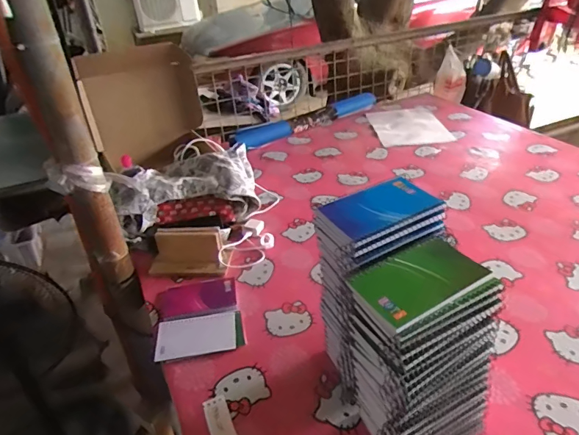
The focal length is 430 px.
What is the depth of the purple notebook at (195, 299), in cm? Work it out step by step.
Endpoints: (155, 306), (236, 292)
Physical span: about 15.3 cm
Apparent span = sqrt((236 - 155)^2 + (306 - 292)^2) = 82 px
Depth = focal length * physical span / apparent span = 430 * 15.3 / 82 = 80.2 cm
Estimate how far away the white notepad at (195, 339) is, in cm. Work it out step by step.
Endpoints: (156, 343), (236, 330)
Physical span: about 13.8 cm
Apparent span = sqrt((236 - 156)^2 + (343 - 330)^2) = 81 px
Depth = focal length * physical span / apparent span = 430 * 13.8 / 81 = 73.3 cm
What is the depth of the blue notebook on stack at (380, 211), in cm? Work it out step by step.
Endpoints: (332, 240), (438, 198)
Physical span: about 13.4 cm
Apparent span = sqrt((438 - 332)^2 + (240 - 198)^2) = 114 px
Depth = focal length * physical span / apparent span = 430 * 13.4 / 114 = 50.5 cm
